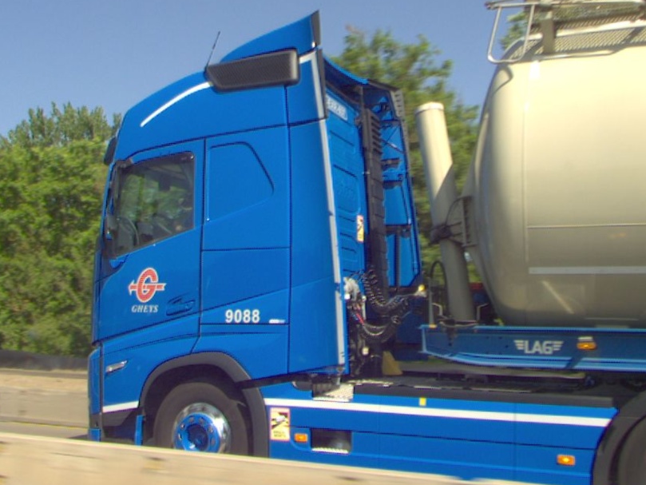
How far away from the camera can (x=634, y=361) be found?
5.80 meters

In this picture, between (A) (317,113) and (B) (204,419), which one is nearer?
(A) (317,113)

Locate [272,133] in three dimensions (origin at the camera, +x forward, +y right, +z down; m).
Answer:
(6.61, -0.43, -0.88)

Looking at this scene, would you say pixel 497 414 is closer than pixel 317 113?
Yes

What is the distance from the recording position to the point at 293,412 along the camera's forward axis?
247 inches

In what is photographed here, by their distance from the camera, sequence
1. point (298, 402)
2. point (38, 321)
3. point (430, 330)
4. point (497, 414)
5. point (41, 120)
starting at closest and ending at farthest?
point (497, 414), point (298, 402), point (430, 330), point (38, 321), point (41, 120)

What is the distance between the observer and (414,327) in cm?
691

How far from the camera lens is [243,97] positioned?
6731mm

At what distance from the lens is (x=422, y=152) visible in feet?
27.3

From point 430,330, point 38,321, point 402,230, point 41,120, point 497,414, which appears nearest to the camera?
point 497,414

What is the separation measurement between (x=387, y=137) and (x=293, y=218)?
5.60ft

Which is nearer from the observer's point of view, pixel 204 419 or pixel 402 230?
pixel 204 419

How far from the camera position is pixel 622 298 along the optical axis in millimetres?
5745

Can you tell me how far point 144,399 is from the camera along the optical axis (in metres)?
6.81

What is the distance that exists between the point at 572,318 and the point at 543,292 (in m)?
0.52

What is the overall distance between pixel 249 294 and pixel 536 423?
2.43m

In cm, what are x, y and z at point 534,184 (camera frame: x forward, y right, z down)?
(610, 160, -42)

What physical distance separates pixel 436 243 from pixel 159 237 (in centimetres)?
310

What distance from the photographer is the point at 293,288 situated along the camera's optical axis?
6.32 meters

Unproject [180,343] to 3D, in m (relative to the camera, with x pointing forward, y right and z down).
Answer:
(6.68, -1.24, 0.83)

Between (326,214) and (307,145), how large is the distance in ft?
1.95

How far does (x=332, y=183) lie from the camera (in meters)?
6.31

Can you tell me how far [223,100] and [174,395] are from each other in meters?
2.49
